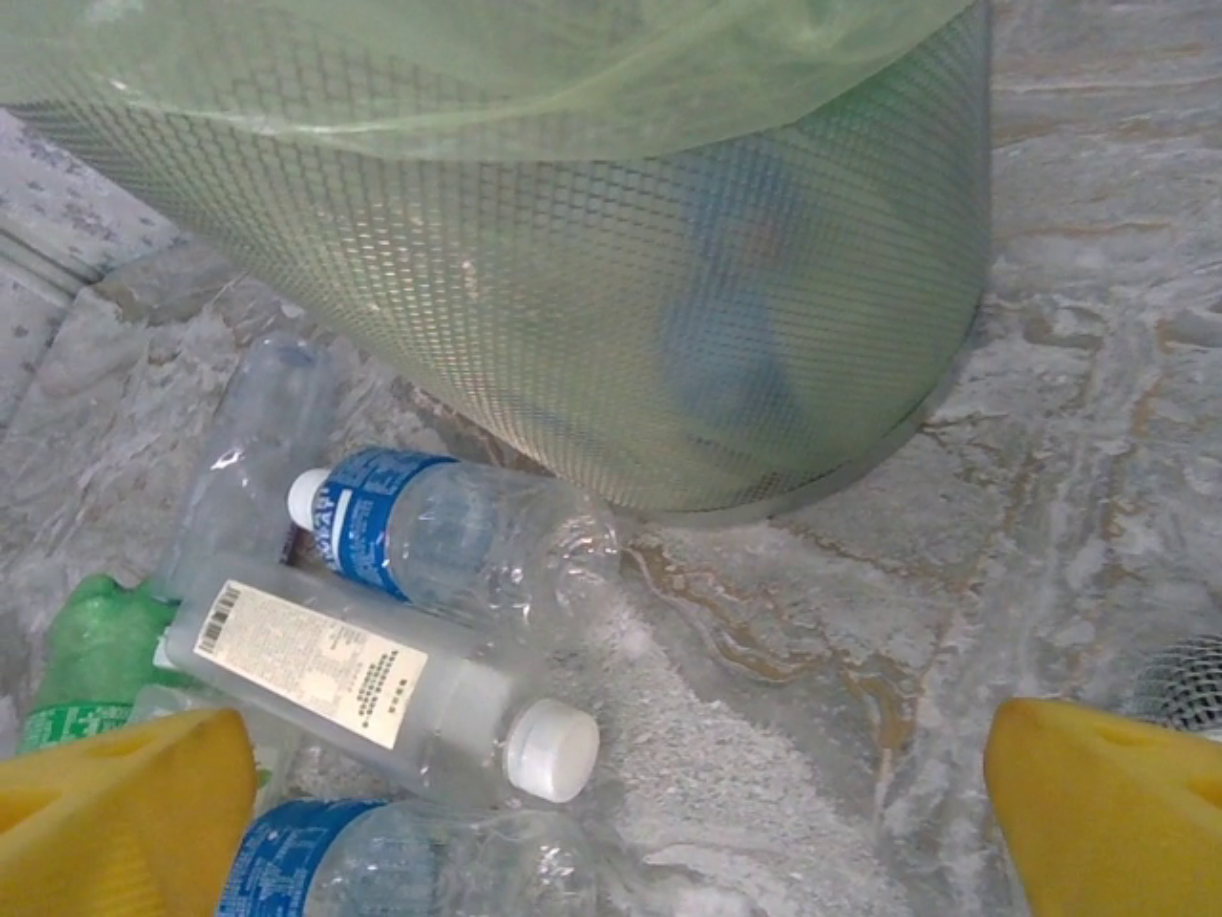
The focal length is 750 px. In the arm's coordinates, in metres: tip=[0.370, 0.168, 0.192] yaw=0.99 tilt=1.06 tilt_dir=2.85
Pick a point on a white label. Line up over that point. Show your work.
White label: at (337, 669)
Where the gripper would land: (882, 838)
Gap right in the picture: about -0.171 m
Gap up in the picture: about 0.060 m
Picture right, in the arm's axes = (cos(yaw), sin(yaw)) = (cos(0.99), sin(0.99)) = (0.549, 0.836)
Picture up, in the arm's axes = (-sin(yaw), cos(yaw)) = (-0.836, 0.549)
Move = gap right * picture right + gap up * picture up = -0.171 * (0.549, 0.836) + 0.060 * (-0.836, 0.549) = (-0.144, -0.110) m
Target = tip + move = (0.370, 0.168) + (-0.144, -0.110) = (0.226, 0.058) m
Length of the move = sqrt((-0.144)^2 + (-0.110)^2) = 0.181 m
Lined up to begin with (within 0.02 m)? 0.181 >= 0.02, so no
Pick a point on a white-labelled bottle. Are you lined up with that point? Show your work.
White-labelled bottle: at (430, 698)
Where the gripper would land: (882, 838)
Gap right in the picture: about -0.128 m
Gap up in the picture: about 0.045 m
Picture right, in the arm's axes = (cos(yaw), sin(yaw)) = (cos(0.99), sin(0.99)) = (0.549, 0.836)
Picture up, in the arm's axes = (-sin(yaw), cos(yaw)) = (-0.836, 0.549)
Move = gap right * picture right + gap up * picture up = -0.128 * (0.549, 0.836) + 0.045 * (-0.836, 0.549) = (-0.108, -0.082) m
Target = tip + move = (0.370, 0.168) + (-0.108, -0.082) = (0.262, 0.086) m
Length of the move = sqrt((-0.108)^2 + (-0.082)^2) = 0.136 m
Lined up (within 0.02 m)? 0.136 >= 0.02, so no
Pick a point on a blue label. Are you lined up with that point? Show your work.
Blue label: at (354, 505)
Where the gripper would land: (882, 838)
Gap right in the picture: about -0.169 m
Gap up in the picture: about 0.124 m
Picture right, in the arm's axes = (cos(yaw), sin(yaw)) = (cos(0.99), sin(0.99)) = (0.549, 0.836)
Picture up, in the arm's axes = (-sin(yaw), cos(yaw)) = (-0.836, 0.549)
Move = gap right * picture right + gap up * picture up = -0.169 * (0.549, 0.836) + 0.124 * (-0.836, 0.549) = (-0.196, -0.073) m
Target = tip + move = (0.370, 0.168) + (-0.196, -0.073) = (0.174, 0.095) m
Length of the move = sqrt((-0.196)^2 + (-0.073)^2) = 0.209 m
Lined up (within 0.02 m)? 0.209 >= 0.02, so no
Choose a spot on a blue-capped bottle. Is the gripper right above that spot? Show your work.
Blue-capped bottle: at (316, 858)
Where the gripper would land: (882, 838)
Gap right in the picture: about -0.165 m
Gap up in the picture: about -0.002 m
Picture right, in the arm's axes = (cos(yaw), sin(yaw)) = (cos(0.99), sin(0.99)) = (0.549, 0.836)
Picture up, in the arm's axes = (-sin(yaw), cos(yaw)) = (-0.836, 0.549)
Move = gap right * picture right + gap up * picture up = -0.165 * (0.549, 0.836) + (-0.002) * (-0.836, 0.549) = (-0.089, -0.139) m
Target = tip + move = (0.370, 0.168) + (-0.089, -0.139) = (0.281, 0.029) m
Length of the move = sqrt((-0.089)^2 + (-0.139)^2) = 0.165 m
Lined up (within 0.02 m)? 0.165 >= 0.02, so no
